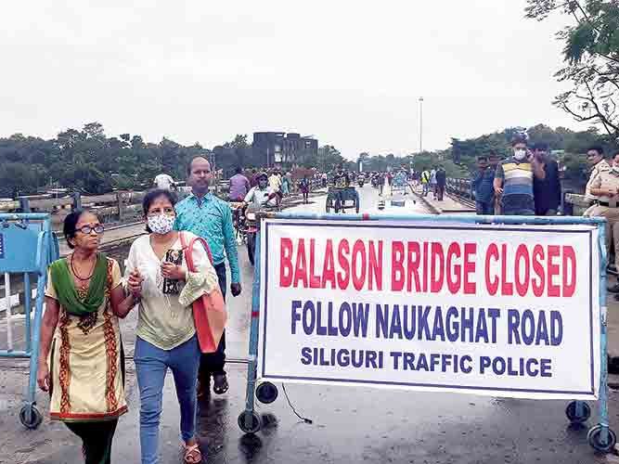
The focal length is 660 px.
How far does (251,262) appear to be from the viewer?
13.1 meters

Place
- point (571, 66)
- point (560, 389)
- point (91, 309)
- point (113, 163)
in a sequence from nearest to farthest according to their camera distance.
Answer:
point (91, 309) < point (560, 389) < point (571, 66) < point (113, 163)

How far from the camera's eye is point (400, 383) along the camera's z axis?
172 inches

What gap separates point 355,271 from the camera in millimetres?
4457

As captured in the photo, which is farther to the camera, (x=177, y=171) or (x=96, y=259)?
(x=177, y=171)

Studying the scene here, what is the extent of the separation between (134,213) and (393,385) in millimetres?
19499

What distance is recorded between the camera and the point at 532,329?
4316mm

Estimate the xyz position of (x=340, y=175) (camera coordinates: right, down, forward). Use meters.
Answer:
(1.02, -1.89, 22.32)

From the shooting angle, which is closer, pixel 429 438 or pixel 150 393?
pixel 150 393

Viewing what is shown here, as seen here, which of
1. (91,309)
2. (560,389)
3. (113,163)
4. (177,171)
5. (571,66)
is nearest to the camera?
(91,309)

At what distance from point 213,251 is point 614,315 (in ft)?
15.1

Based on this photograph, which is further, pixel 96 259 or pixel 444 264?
pixel 444 264

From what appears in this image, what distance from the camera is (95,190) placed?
1330 inches

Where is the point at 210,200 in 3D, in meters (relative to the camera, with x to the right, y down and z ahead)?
(-0.80, -0.25, 5.33)

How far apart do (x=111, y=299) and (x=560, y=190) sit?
835cm

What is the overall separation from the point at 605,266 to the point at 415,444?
5.56ft

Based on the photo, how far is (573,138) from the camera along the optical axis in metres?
54.2

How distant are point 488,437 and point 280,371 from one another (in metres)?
1.49

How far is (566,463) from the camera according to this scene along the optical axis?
13.6ft

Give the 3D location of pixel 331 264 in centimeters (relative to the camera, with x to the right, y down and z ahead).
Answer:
(15, 22, 447)

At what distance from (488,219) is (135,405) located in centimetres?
307

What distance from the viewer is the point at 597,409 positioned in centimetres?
510

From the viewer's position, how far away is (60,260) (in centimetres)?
361
